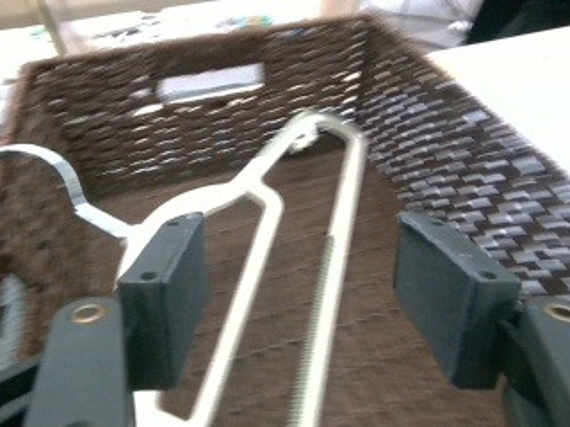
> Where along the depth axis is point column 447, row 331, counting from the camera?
8cm
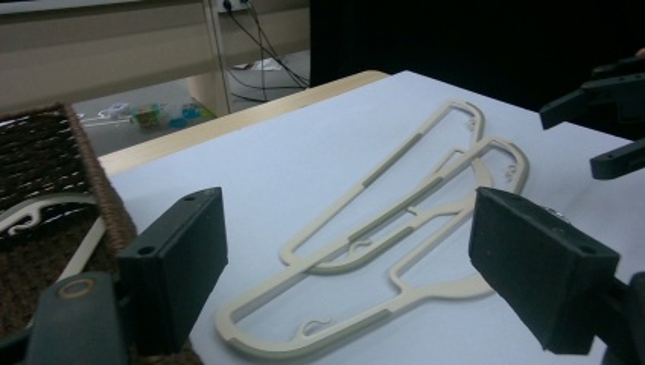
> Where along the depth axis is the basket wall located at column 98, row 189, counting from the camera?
21cm
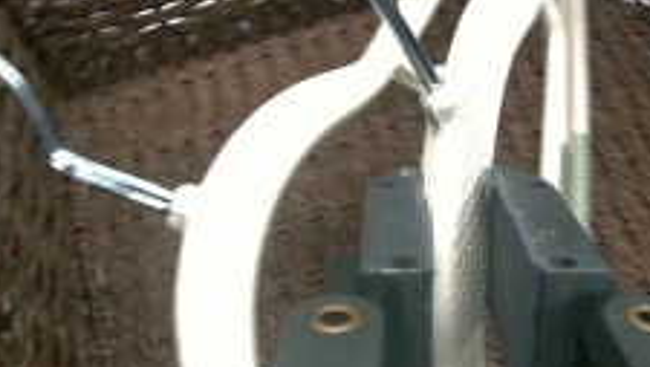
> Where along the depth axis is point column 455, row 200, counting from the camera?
10cm
